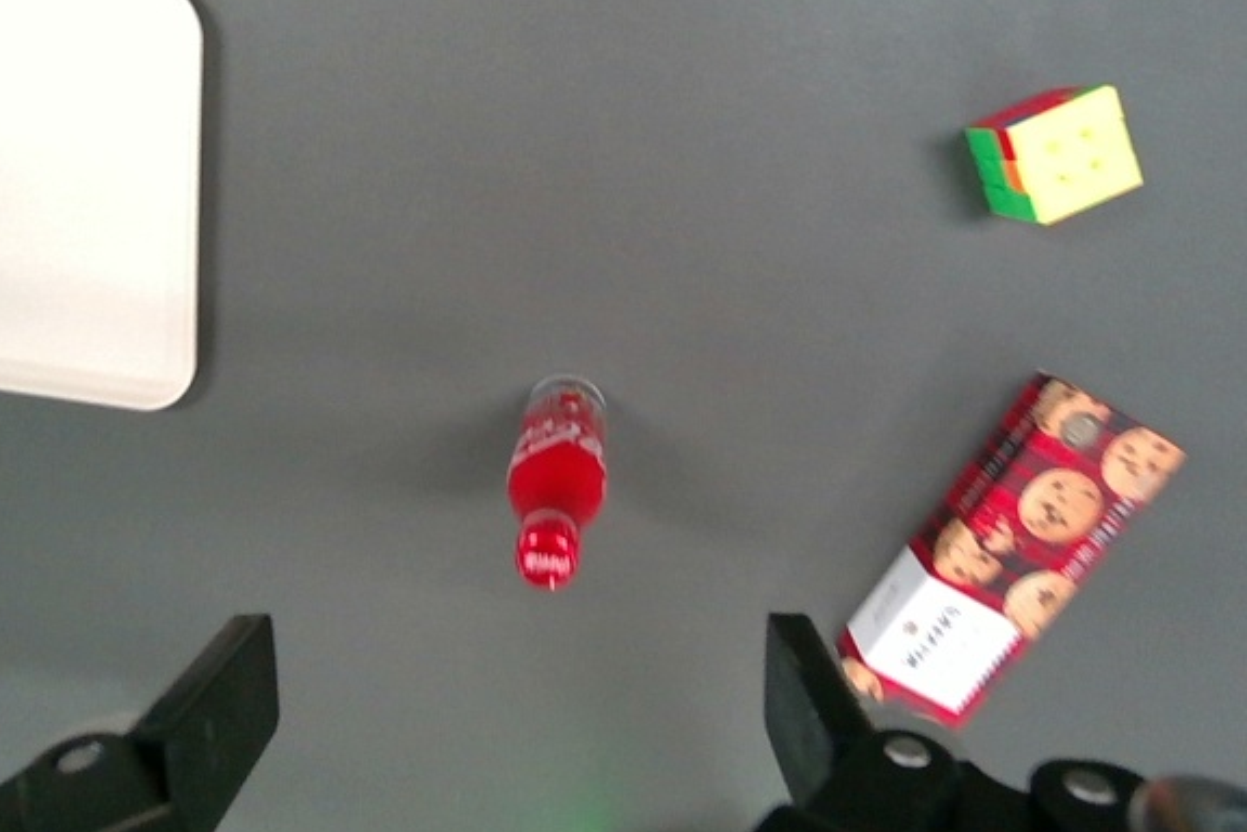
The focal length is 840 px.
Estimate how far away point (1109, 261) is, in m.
0.513
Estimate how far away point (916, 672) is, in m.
0.550
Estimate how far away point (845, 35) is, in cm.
48.2
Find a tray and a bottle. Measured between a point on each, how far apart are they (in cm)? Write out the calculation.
Tray: pixel (31, 83), depth ≈ 49.4 cm
Bottle: pixel (557, 477), depth ≈ 42.3 cm
Gap across the image ≈ 38.6 cm
Depth gap = 49.4 - 42.3 = 7.1 cm
Total distance = sqrt(gap across the image^2 + depth gap^2) = sqrt(38.6^2 + 7.1^2) = 39.2 cm
